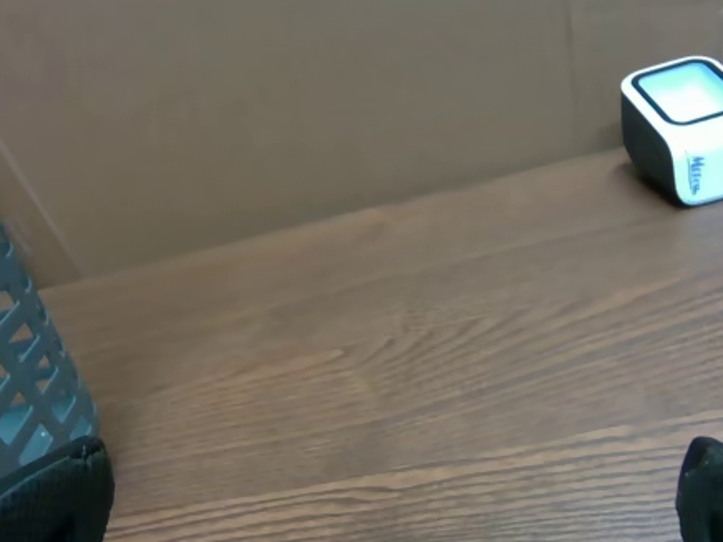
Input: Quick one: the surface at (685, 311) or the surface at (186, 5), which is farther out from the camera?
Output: The surface at (186, 5) lies farther out.
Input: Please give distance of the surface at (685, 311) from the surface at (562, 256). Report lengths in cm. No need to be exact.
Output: approx 11 cm
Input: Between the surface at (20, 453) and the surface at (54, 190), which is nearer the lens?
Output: Pretty sure it's the surface at (20, 453).
